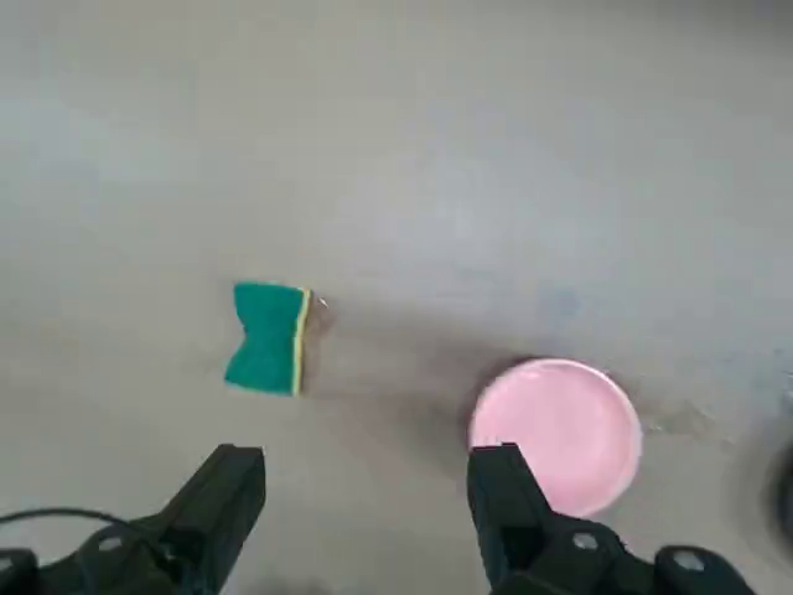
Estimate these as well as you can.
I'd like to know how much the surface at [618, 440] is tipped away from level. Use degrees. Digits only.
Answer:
71
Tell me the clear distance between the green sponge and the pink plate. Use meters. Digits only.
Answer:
0.16
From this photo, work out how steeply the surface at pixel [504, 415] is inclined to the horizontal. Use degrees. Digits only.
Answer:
17
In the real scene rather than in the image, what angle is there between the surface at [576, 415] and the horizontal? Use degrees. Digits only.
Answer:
10
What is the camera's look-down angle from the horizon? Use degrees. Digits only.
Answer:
82
